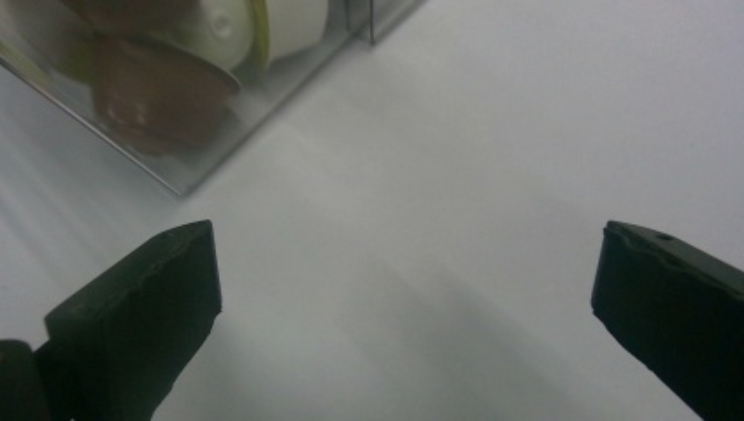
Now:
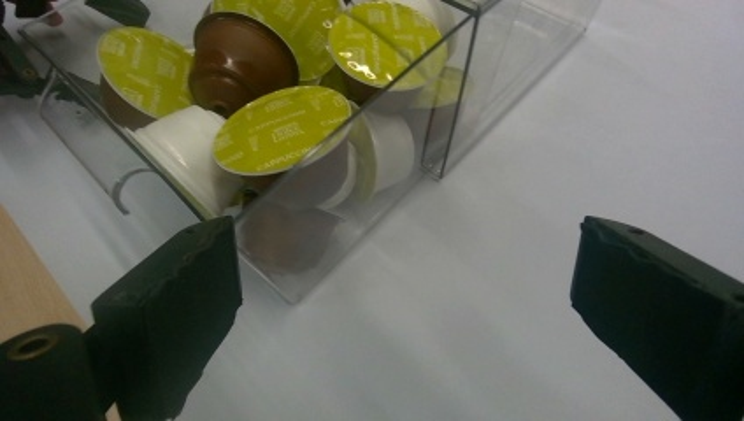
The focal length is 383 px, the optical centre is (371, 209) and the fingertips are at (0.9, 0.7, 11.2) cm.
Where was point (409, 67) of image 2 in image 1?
out of view
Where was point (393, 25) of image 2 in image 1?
out of view
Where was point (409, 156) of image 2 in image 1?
[319, 7]
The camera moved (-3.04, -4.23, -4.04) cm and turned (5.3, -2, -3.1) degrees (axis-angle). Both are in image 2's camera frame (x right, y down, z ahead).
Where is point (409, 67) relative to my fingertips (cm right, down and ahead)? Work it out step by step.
In image 1: out of view, so can't triangulate
Depth by eye: about 13.5 cm
Right of the camera = (x - centre x) * depth / focal length = (409 - 371) * 13.5 / 383 = 1.3 cm
Down from the camera = (y - centre y) * depth / focal length = (67 - 209) * 13.5 / 383 = -5.0 cm
From the fingertips = (right, down, depth) - fingertips = (1.3, -5.0, 13.5) - (0.9, 0.7, 11.2) = (0.4, -5.7, 2.3) cm
Between the fingers? no
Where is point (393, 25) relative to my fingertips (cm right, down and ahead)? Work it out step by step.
In image 1: out of view, so can't triangulate
Depth by eye: about 17.5 cm
Right of the camera = (x - centre x) * depth / focal length = (393 - 371) * 17.5 / 383 = 1.0 cm
Down from the camera = (y - centre y) * depth / focal length = (25 - 209) * 17.5 / 383 = -8.4 cm
From the fingertips = (right, down, depth) - fingertips = (1.0, -8.4, 17.5) - (0.9, 0.7, 11.2) = (0.1, -9.1, 6.3) cm
Between the fingers? no
